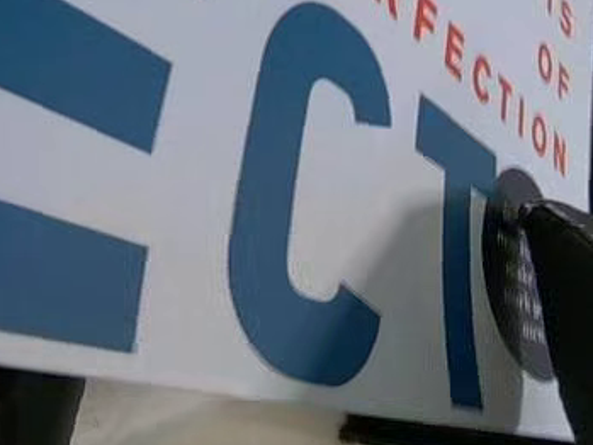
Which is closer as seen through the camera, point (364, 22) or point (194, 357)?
point (194, 357)

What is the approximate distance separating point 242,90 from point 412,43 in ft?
0.120

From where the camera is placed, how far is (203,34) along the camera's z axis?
0.068 metres

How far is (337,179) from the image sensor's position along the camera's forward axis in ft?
0.277

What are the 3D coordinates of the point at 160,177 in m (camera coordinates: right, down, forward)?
(-0.012, -0.004, 0.064)

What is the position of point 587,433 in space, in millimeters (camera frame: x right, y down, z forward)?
(36, 26, 90)

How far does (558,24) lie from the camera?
0.148 meters

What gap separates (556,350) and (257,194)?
5.4 cm

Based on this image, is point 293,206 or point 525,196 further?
point 525,196

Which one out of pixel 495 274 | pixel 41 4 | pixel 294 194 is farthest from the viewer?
pixel 495 274

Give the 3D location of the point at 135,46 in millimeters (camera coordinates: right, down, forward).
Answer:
(-15, -16, 63)

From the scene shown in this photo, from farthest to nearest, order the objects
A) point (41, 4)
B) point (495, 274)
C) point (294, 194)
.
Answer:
point (495, 274), point (294, 194), point (41, 4)

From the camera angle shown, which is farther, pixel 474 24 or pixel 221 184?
pixel 474 24

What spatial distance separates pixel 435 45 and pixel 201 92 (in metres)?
0.049

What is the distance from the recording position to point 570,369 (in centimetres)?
9.7

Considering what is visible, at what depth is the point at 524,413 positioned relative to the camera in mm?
117

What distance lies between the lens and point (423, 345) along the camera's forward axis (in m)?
0.097

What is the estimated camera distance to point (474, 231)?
0.111m

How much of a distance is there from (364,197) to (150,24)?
3.7 cm

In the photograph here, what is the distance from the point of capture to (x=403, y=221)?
95 mm

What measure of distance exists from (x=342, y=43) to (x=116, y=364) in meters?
0.047

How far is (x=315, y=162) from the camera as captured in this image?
0.266 ft
